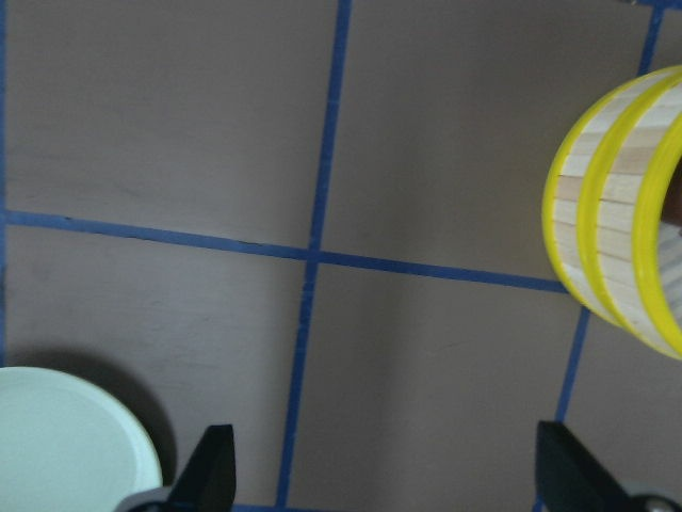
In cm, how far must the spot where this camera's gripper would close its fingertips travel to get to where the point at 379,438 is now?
29.0

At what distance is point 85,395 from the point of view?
39.1 cm

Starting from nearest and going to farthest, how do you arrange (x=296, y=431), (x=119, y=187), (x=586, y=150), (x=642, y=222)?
1. (x=642, y=222)
2. (x=586, y=150)
3. (x=119, y=187)
4. (x=296, y=431)

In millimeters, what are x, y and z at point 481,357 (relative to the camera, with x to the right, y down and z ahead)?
(117, 88, 425)

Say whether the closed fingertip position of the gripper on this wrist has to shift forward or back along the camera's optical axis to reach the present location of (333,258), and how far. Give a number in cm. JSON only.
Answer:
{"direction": "forward", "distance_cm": 23.5}

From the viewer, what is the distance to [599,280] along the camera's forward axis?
327 millimetres

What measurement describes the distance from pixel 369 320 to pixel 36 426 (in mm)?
283

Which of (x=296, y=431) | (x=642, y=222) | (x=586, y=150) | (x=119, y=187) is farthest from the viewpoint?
(x=296, y=431)

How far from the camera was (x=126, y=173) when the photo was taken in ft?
1.209

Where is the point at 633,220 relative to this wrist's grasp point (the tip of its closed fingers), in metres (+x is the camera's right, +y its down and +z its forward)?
(0.156, -0.079, 0.127)

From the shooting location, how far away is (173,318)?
0.393 m

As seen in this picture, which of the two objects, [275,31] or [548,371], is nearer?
[275,31]

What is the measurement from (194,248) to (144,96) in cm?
11.7

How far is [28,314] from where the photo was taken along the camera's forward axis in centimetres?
38.2

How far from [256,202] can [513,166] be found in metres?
0.206

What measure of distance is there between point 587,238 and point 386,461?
0.833ft

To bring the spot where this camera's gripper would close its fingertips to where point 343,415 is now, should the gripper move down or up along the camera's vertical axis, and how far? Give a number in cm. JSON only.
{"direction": "down", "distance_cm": 7.9}

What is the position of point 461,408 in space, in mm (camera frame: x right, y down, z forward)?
(102, 134, 432)

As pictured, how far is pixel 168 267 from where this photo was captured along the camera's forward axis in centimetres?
38.5

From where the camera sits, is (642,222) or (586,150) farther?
(586,150)

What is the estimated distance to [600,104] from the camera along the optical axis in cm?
37.3

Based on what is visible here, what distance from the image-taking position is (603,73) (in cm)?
38.7

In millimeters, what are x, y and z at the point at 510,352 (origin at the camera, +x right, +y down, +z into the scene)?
(143, 84, 426)

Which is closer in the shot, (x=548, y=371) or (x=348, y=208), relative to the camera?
(x=348, y=208)

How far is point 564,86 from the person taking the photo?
38.6 cm

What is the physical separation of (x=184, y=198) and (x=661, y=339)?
13.43 inches

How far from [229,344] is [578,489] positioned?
32.0 cm
